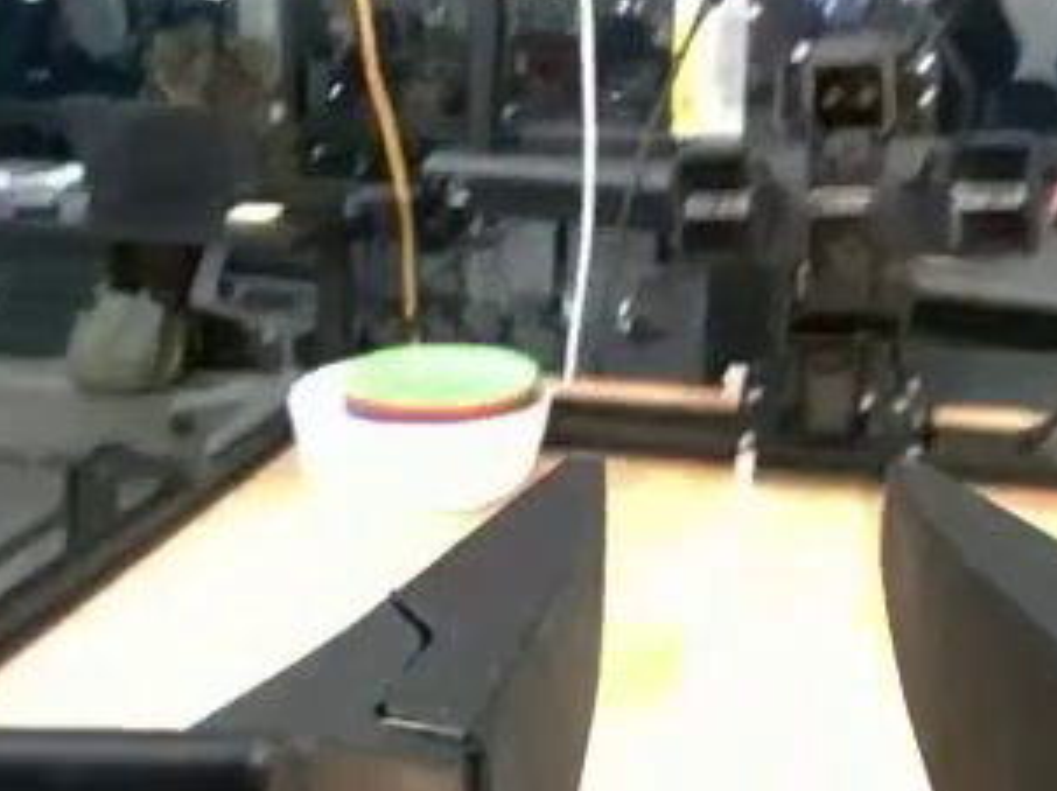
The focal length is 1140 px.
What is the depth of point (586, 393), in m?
0.894
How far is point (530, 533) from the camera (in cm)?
8.6
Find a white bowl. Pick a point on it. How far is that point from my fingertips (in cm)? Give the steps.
Where the fingertips would meet: pixel (741, 510), depth ≈ 11.0 cm
White bowl: pixel (390, 463), depth ≈ 68.1 cm
Ahead = object depth − fingertip depth = 68.1 − 11.0 = 57.1 cm
Right of the fingertips ≈ -15.8 cm
Down from the fingertips ≈ 7.2 cm
Distance = √(ahead² + right² + down²) = √(57.1² + (-15.8)² + 7.2²) = 59.7 cm
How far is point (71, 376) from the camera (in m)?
3.447
